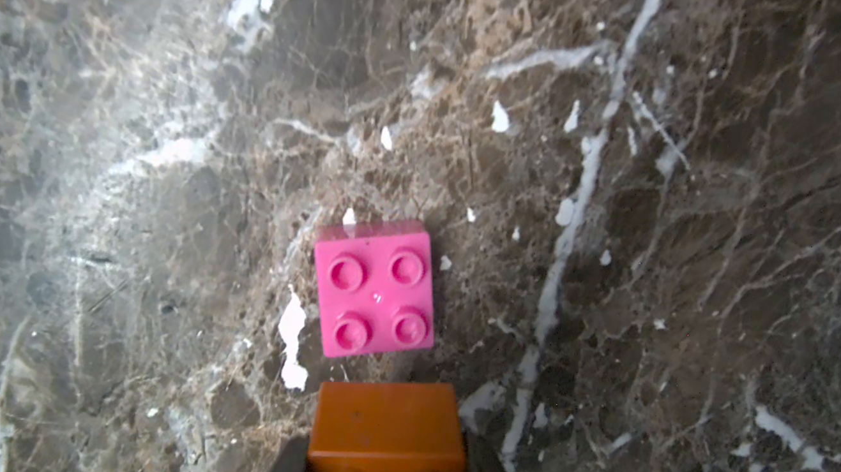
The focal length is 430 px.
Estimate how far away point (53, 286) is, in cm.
13.2
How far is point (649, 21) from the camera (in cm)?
13.0
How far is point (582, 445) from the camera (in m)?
0.155
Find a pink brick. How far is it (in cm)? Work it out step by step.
Position in the image: (373, 260)
Edges: (318, 292), (431, 283)
Span in the image = √((431 - 318)² + (292 - 283)²) = 113 px
Actual span ≈ 3.3 cm
Depth = focal length × actual span / span in the image = 430 × 3.3 / 113 = 12.6 cm
